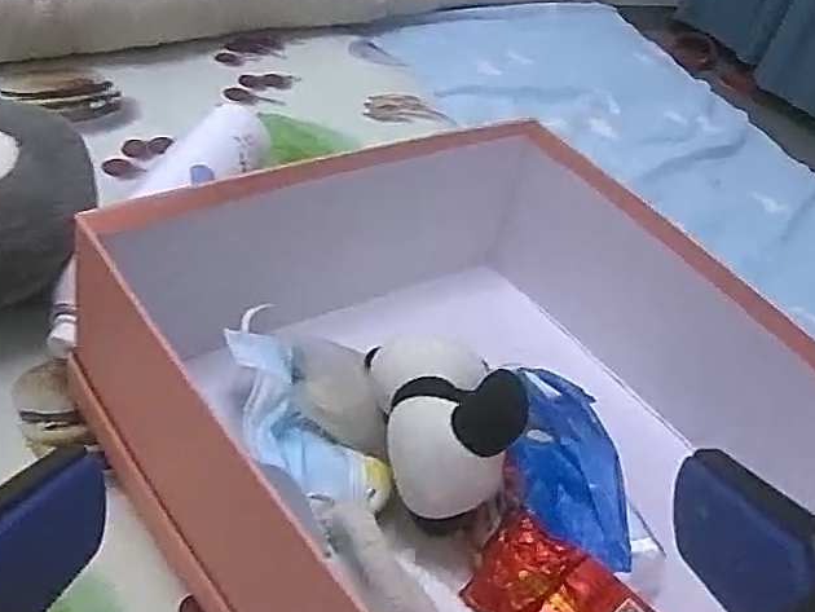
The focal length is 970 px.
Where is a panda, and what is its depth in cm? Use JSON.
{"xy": [456, 413], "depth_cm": 43.3}
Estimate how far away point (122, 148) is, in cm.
68.3
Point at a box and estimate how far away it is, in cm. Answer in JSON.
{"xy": [492, 237], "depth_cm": 65.8}
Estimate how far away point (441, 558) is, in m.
0.465
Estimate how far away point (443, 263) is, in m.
0.642
